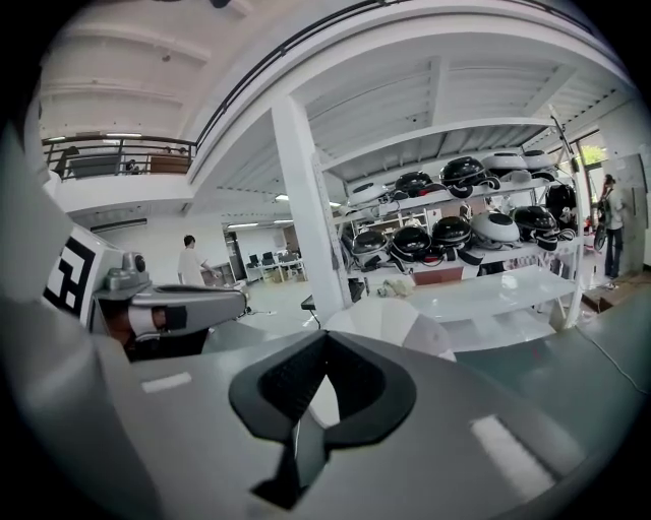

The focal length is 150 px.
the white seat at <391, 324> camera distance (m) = 0.89
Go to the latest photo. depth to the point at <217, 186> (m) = 2.48
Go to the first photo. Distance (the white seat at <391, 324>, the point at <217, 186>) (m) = 3.53
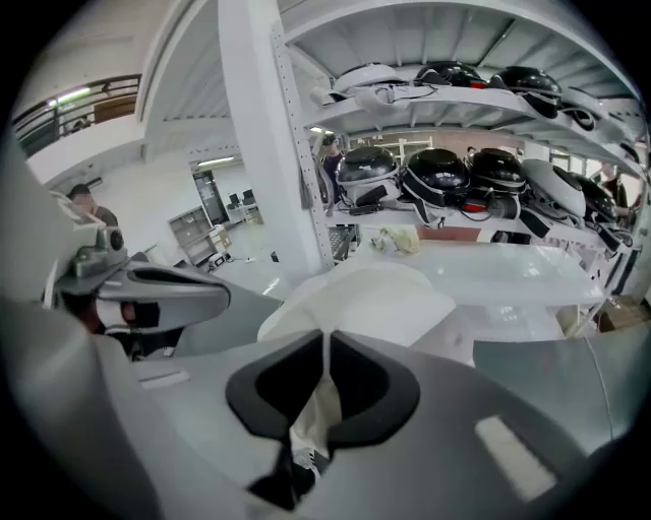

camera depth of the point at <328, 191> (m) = 0.63
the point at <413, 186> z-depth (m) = 0.53
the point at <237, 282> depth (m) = 2.29
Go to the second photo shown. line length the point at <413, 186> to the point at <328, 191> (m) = 0.35
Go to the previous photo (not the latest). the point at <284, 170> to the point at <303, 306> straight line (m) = 1.35
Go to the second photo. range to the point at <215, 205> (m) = 4.35
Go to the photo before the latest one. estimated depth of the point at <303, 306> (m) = 1.65
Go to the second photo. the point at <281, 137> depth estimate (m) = 0.49
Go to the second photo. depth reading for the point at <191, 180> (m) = 2.68
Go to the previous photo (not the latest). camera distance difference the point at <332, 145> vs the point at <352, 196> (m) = 1.16
